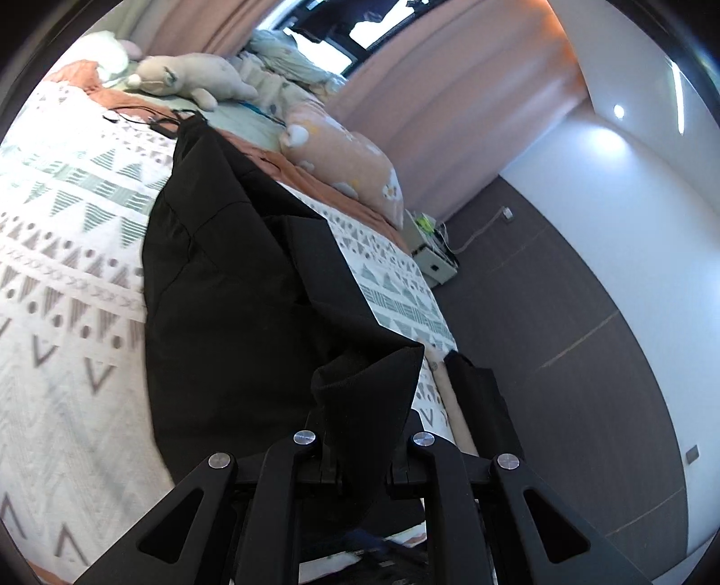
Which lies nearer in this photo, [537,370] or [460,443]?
[460,443]

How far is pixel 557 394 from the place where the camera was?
124.7cm

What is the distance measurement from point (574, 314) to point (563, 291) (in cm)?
16.3

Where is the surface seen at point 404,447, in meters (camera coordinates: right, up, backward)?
(0.014, -0.045, -0.083)

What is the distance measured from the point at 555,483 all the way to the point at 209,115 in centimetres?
243.2

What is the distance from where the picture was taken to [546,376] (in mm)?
1329

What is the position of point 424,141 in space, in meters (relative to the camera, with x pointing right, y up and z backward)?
(0.405, 1.094, -1.498)

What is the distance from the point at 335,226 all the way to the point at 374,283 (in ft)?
0.709

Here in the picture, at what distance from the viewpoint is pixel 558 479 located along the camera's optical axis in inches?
41.81

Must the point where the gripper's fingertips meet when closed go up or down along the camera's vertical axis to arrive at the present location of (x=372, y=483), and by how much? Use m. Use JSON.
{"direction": "down", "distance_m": 0.021}

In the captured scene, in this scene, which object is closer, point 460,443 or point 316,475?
point 316,475

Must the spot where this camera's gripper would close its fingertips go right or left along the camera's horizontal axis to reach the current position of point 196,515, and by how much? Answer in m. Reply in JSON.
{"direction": "left", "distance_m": 0.039}

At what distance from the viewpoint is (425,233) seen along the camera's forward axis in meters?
1.785

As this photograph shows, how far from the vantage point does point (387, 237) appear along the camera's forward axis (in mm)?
1073

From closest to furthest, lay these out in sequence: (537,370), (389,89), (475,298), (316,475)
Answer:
1. (316,475)
2. (389,89)
3. (537,370)
4. (475,298)

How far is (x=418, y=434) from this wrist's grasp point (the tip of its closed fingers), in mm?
52

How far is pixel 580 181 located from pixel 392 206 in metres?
1.516

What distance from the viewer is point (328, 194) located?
3.086 feet

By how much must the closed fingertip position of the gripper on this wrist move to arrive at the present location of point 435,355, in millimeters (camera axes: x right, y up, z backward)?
(194, -77, -568)

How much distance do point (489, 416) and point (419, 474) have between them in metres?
0.587

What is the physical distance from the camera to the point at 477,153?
161.4cm

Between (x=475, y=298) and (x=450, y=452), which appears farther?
(x=475, y=298)

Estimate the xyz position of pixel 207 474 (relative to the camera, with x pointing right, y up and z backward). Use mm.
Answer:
(-43, -45, -59)

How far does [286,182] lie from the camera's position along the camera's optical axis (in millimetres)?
775

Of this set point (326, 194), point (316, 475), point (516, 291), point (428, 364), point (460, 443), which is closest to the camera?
point (316, 475)

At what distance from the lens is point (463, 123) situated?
1414 mm

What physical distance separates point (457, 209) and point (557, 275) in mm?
975
